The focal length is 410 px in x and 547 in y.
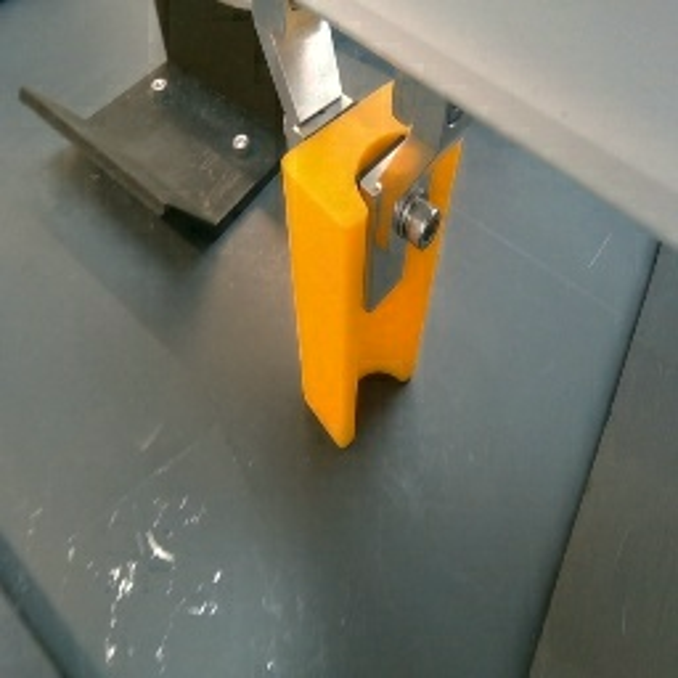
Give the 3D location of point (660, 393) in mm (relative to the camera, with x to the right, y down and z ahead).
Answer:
(142, 18, 176)

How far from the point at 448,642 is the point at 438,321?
4.41 inches

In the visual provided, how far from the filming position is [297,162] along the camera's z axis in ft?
0.422

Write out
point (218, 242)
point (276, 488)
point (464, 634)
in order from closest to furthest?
point (464, 634), point (276, 488), point (218, 242)

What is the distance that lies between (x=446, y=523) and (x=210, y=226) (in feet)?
0.541

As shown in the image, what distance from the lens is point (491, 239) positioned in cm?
24.3

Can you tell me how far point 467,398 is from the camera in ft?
0.648

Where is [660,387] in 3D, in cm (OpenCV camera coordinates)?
(14.4, 1.6, 17.8)

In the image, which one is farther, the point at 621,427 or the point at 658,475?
the point at 621,427

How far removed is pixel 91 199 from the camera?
24.6 cm

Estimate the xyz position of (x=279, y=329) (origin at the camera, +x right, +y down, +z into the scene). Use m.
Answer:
(-0.026, -0.004, 0.211)

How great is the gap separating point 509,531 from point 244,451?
11.6 centimetres

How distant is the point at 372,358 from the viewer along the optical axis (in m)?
0.187

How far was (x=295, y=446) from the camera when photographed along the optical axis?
7.26 inches

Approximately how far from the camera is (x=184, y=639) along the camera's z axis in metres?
0.151

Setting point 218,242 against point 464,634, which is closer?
point 464,634

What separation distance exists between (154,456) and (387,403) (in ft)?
0.348

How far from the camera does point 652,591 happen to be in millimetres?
135

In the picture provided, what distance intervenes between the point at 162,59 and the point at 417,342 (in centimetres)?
26.2

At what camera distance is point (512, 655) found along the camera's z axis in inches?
6.00

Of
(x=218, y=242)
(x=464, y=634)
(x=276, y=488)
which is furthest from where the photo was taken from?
(x=218, y=242)

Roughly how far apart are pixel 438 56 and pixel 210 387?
0.154m

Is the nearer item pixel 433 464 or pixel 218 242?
pixel 433 464
